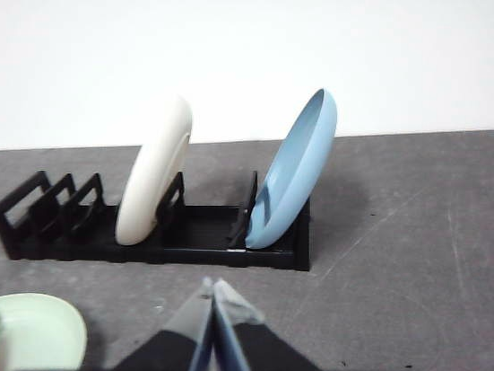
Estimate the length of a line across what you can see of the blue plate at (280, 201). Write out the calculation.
Actual size ≈ 17.1 cm
Edges: (259, 248), (330, 94)
Size in pixels = √((330 - 259)² + (248 - 94)²) = 170 px
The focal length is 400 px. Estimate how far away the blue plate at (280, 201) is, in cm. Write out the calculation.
Distance from the camera = focal length · actual size / size in pixels = 400 · 17.1 / 170 = 40.2 cm
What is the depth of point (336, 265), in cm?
46.3
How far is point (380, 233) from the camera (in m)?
0.51
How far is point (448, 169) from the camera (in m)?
0.62
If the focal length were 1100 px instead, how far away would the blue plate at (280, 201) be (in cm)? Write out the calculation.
Distance from the camera = focal length · actual size / size in pixels = 1100 · 17.1 / 170 = 110.6 cm
